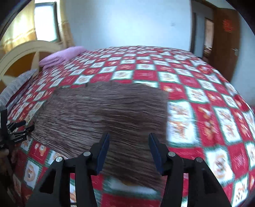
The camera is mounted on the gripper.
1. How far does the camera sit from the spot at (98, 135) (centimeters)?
19 centimetres
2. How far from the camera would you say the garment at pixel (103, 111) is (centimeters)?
24 centimetres
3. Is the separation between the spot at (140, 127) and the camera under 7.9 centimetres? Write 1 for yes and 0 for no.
0
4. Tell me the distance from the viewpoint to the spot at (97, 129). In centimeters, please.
20 centimetres
